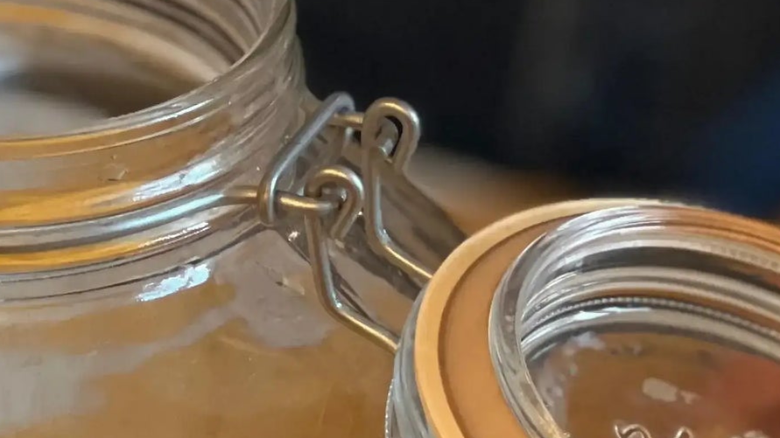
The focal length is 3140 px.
gripper opening for the metal wire bail clasp seen at (359,212) - 24 millimetres.
the metal wire bail clasp seen at (359,212) observed depth - 484 millimetres.
